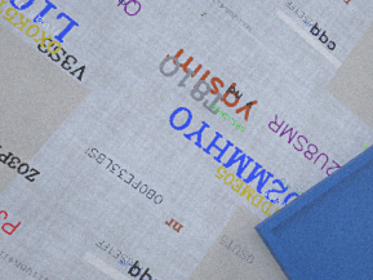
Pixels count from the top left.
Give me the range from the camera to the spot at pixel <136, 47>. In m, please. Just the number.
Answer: 0.185
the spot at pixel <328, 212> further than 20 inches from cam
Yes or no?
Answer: no
